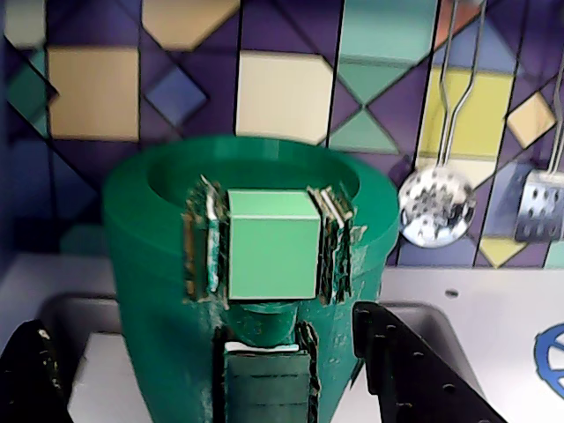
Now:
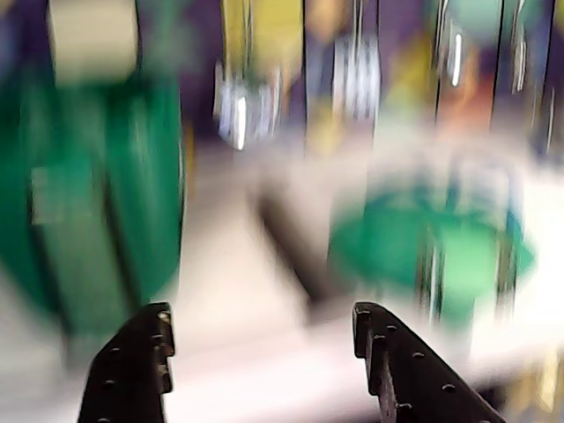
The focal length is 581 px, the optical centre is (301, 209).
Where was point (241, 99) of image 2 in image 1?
[420, 231]
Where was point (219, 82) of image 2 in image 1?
[401, 210]
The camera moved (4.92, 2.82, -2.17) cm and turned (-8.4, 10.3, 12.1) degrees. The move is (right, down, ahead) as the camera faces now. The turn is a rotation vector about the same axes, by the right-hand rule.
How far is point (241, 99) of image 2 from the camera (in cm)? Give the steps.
Match in image 1: (420, 231)
Lens distortion: small
Without the rotation = (420, 231) rotated by (8.4, -10.3, -12.1) degrees = (308, 132)
Parallax in x = 308 - 241 = 67 px
Pixels from centre = 308 - 301 = 7 px
Depth = (focal length · move right - pixels from centre · move ahead) / parallax = (581 · 4.92 - 7 · (-2.17)) / 67 = (2858.52 - (-15.19)) / 67 = 2873.71 / 67 = 42.9 cm
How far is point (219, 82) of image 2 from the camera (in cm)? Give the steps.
Match in image 1: (401, 210)
Lens distortion: small
Without the rotation = (401, 210) rotated by (8.4, -10.3, -12.1) degrees = (286, 115)
Parallax in x = 286 - 219 = 67 px
Pixels from centre = 286 - 301 = -15 px
Depth = (focal length · move right - pixels from centre · move ahead) / parallax = (581 · 4.92 - (-15) · (-2.17)) / 67 = (2858.52 - 32.55) / 67 = 2825.97 / 67 = 42.2 cm
